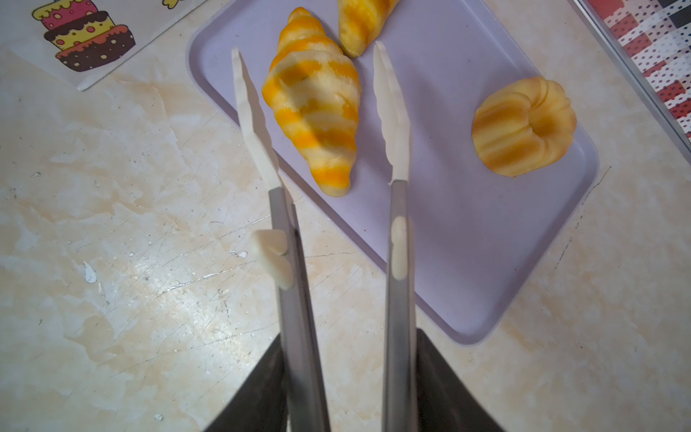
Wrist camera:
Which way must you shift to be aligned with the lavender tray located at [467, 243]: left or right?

right

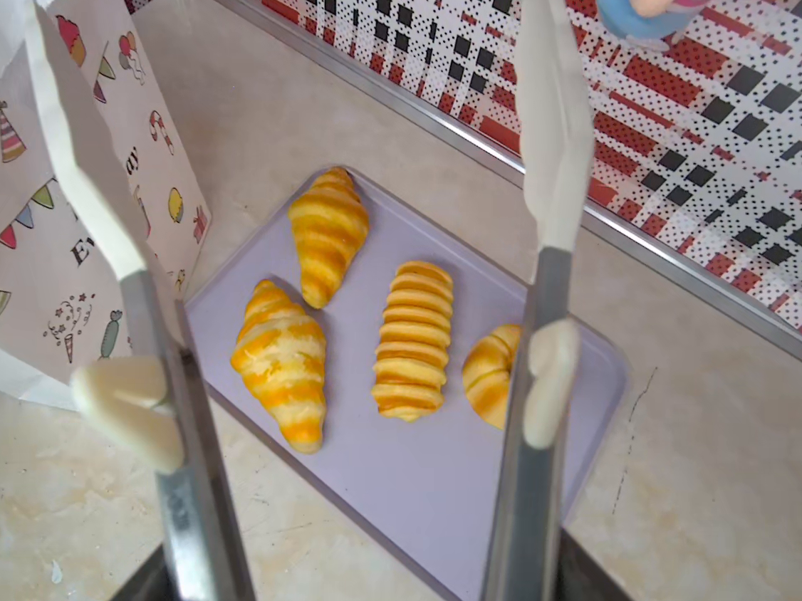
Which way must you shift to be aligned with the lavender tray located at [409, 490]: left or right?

right

